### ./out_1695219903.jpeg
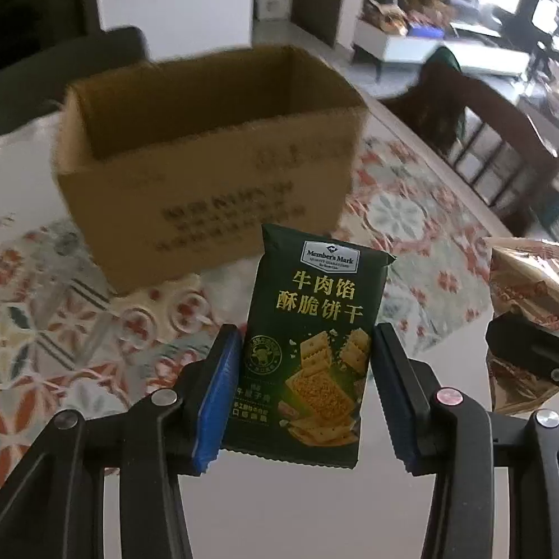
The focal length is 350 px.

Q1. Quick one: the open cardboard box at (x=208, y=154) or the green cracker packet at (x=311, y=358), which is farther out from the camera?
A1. The open cardboard box.

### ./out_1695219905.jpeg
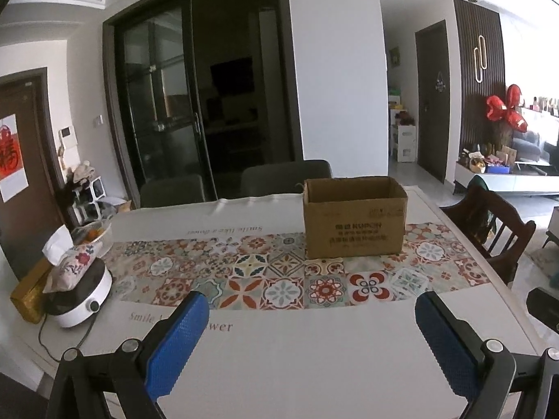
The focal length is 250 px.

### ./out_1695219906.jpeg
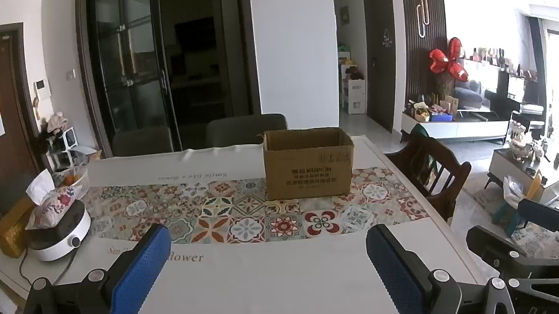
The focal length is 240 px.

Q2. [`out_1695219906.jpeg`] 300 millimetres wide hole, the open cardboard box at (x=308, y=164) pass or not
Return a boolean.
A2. True

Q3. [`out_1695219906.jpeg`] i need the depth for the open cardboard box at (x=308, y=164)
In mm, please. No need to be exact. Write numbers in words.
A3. Five hundred ninety millimetres.

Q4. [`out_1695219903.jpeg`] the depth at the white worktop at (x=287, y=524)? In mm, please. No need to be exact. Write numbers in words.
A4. One hundred ninety millimetres.

